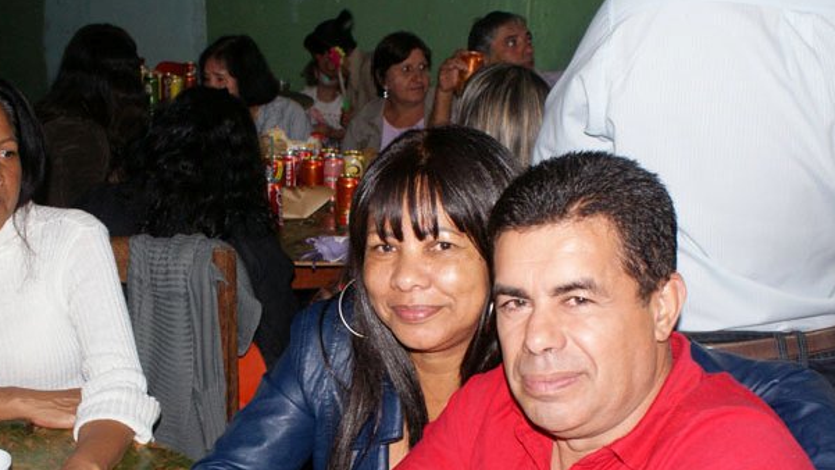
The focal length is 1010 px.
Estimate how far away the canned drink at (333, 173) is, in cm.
339.0
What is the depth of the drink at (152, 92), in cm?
423.7
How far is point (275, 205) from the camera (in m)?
2.767
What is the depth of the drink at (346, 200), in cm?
289.0
